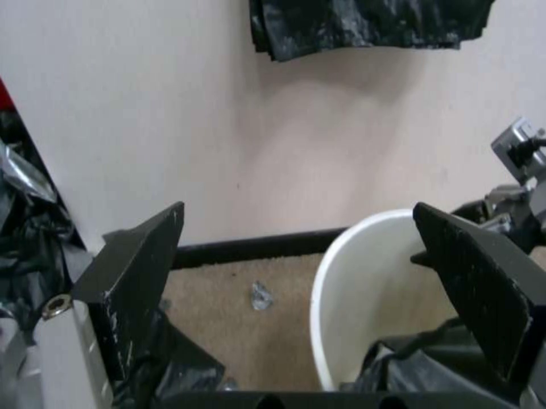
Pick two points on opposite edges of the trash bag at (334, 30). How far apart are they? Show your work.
Physical span ≈ 29.2 cm
Opposite edges: (251, 30), (482, 30)
Apparent span = 482 − 251 = 231 px
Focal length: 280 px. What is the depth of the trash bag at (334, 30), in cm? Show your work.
Distance = focal length × physical span ÷ apparent span = 280 × 29.2 ÷ 231 = 35.4 cm
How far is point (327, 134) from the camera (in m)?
0.532
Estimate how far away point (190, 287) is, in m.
0.635
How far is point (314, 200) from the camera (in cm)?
60.7
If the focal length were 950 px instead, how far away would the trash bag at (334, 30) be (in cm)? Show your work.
Distance = focal length × physical span ÷ apparent span = 950 × 29.2 ÷ 231 = 120.1 cm
